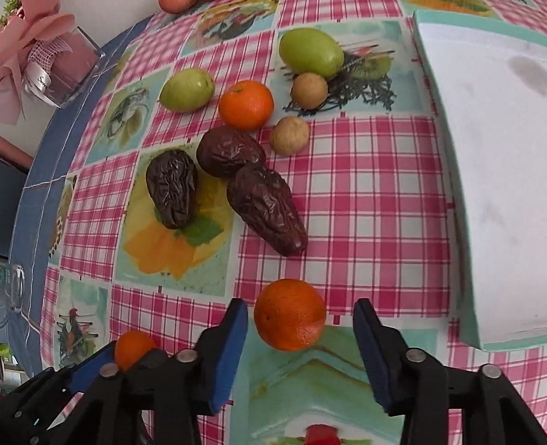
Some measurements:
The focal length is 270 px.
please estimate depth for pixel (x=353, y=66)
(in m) 0.174
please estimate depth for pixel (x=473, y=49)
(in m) 0.138
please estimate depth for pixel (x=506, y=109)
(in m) 0.119
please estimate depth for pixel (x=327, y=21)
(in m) 0.195
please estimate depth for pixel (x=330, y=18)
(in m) 0.195
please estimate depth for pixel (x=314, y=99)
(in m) 0.159
